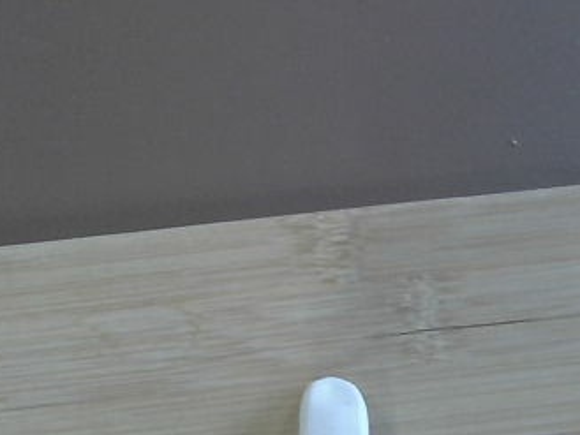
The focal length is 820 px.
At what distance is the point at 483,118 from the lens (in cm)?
23.6

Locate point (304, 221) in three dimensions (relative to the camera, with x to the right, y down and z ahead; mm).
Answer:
(4, 1, 215)

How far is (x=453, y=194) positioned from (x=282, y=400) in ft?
0.25

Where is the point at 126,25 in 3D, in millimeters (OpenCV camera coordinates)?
(-46, -54, 232)

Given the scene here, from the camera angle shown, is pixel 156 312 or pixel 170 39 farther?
pixel 170 39

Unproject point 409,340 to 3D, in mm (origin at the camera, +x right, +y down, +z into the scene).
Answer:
(31, 32, 215)

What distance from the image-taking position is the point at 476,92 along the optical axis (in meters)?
0.24

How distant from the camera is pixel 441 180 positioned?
0.23m

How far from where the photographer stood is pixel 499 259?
21.8cm

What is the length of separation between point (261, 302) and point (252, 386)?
0.02m

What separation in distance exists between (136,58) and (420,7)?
8.2 centimetres

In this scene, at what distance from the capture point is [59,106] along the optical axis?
230mm

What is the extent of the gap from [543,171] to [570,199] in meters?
0.02

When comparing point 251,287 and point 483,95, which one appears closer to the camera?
point 251,287

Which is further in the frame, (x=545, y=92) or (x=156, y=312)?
(x=545, y=92)

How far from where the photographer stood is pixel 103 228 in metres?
0.23

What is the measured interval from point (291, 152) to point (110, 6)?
6.6 centimetres

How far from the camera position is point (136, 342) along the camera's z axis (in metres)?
0.21

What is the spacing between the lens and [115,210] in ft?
0.75

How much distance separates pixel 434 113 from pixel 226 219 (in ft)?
0.22

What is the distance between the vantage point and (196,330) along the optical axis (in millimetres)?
212
